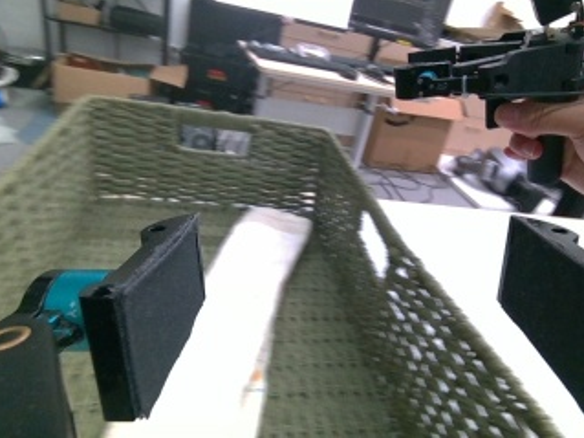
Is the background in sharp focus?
No, the background looks soft and blurry.
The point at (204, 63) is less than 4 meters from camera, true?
yes
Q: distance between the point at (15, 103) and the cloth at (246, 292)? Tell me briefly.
About 2.80 meters.
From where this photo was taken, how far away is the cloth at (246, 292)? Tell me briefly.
Around 0.35 meters.
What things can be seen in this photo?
Woven basket, white item, gripper, hand, cardboard boxes, desk, keyboard
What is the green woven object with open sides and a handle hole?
A basket
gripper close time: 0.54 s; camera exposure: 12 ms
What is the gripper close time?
0.54 s
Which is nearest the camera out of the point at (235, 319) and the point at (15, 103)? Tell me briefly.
It looks like the point at (235, 319) is nearer.
